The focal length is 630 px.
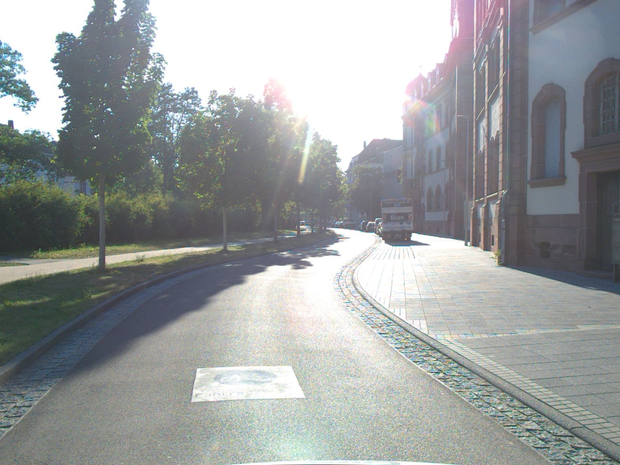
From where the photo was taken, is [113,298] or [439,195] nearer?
[113,298]

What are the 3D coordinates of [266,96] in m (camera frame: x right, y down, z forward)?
(-2.62, -7.90, 38.12)

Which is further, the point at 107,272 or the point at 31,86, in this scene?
the point at 31,86

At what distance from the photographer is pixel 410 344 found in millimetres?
7939

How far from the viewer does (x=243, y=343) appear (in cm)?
769

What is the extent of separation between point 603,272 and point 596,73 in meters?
4.79

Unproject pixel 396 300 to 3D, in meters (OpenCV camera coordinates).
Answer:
(1.63, 1.23, 11.79)

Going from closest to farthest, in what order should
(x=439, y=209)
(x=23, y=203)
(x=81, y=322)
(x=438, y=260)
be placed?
(x=81, y=322) < (x=438, y=260) < (x=23, y=203) < (x=439, y=209)

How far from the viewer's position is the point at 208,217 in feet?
147

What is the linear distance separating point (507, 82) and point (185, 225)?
2425cm

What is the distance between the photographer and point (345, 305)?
36.3 ft

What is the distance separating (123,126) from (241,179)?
1250cm

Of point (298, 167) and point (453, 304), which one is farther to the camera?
point (298, 167)

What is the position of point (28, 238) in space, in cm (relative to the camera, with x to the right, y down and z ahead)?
(-1037, 21, 2317)

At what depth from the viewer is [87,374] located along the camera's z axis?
6.40m

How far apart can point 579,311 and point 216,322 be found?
5.66 meters

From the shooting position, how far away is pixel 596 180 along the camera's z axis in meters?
15.8

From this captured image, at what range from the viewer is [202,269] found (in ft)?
62.0

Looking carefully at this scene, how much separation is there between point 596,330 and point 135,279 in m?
10.4

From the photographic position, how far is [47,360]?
7.16 m

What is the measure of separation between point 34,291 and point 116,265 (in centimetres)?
666

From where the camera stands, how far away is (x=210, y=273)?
17385 millimetres

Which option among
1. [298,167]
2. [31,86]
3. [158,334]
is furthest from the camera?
[31,86]
